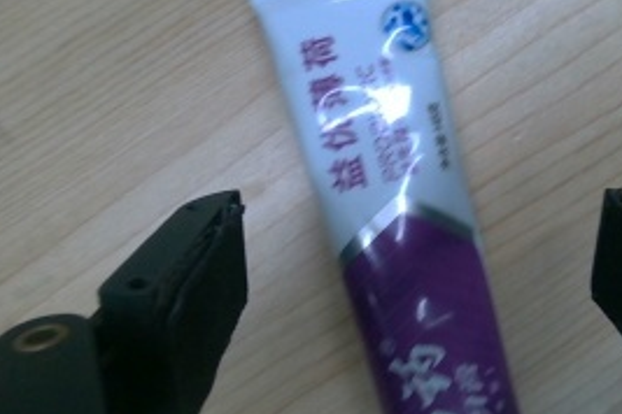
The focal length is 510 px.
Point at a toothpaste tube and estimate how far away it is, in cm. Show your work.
Location: (345, 19)
Edges: (331, 237), (470, 208)
Span in the image = sqrt((470 - 331)**2 + (237 - 208)**2) = 142 px
True span ~ 3.5 cm
Distance from the camera = focal length * true span / span in the image = 510 * 3.5 / 142 = 12.6 cm
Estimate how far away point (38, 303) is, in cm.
14.4
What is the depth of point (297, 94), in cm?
12.3
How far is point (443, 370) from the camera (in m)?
0.114
